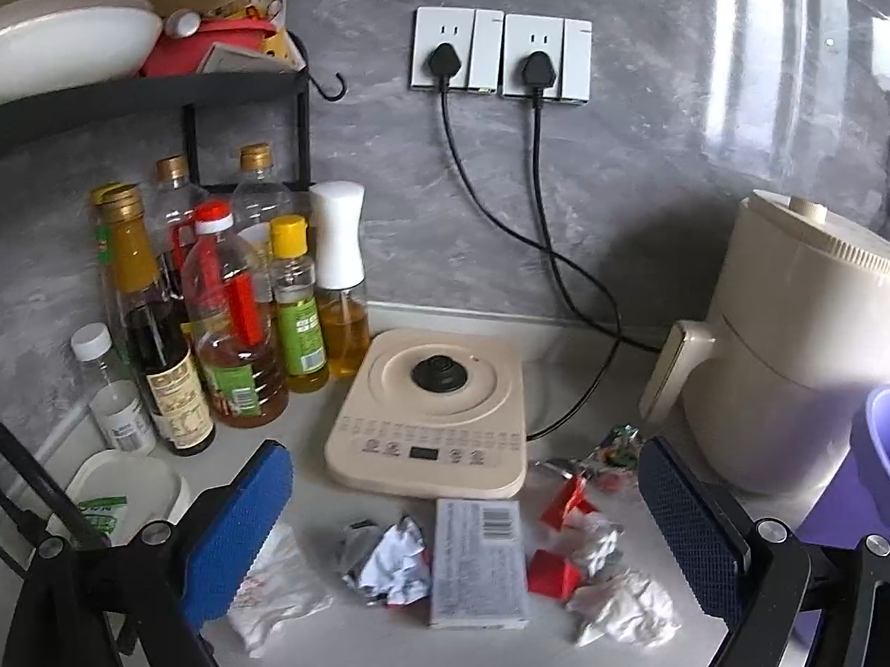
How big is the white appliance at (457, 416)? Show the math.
True span: about 17.0 cm
Edges: (342, 406), (523, 423)
Apparent span = sqrt((523 - 342)^2 + (423 - 406)^2) = 182 px
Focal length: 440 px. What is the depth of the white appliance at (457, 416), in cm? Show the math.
Distance from the camera = focal length * true span / apparent span = 440 * 17.0 / 182 = 41.1 cm
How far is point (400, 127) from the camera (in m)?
0.416
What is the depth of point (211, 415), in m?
0.393
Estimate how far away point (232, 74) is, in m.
0.243
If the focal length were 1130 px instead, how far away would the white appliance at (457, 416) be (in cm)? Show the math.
Distance from the camera = focal length * true span / apparent span = 1130 * 17.0 / 182 = 105.5 cm
